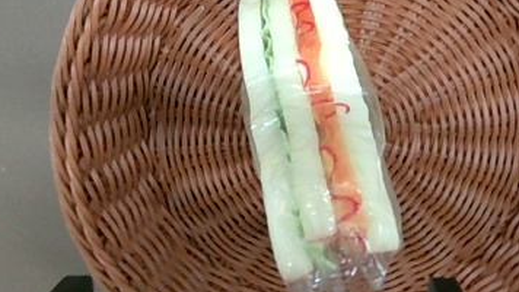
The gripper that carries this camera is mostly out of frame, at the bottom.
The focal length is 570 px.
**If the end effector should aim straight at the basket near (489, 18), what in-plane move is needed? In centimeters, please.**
Right by 11.0 cm, then up by 7.5 cm.

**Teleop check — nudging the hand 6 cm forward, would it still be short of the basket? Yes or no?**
Yes.

